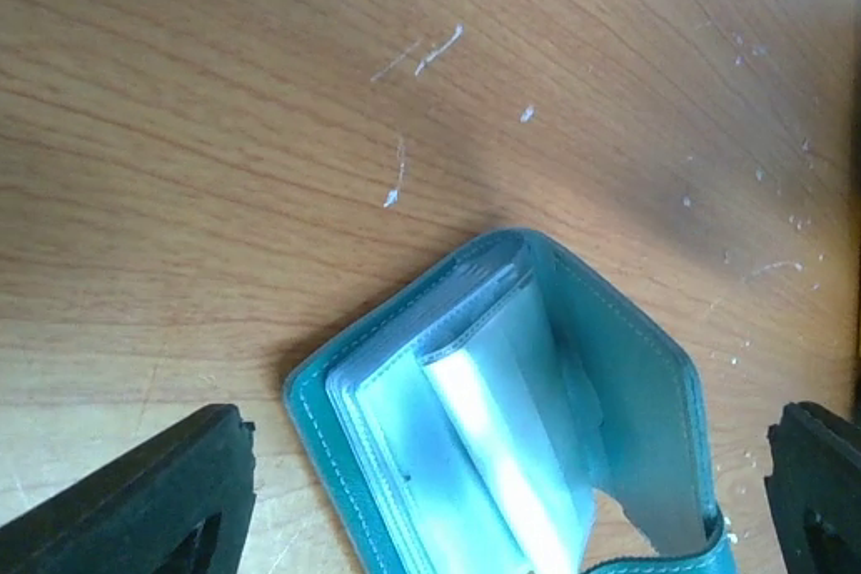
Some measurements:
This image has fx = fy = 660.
Distance, please: fingertips to the card holder seen at (588, 394). Report lengths in mm. Just the number. 91
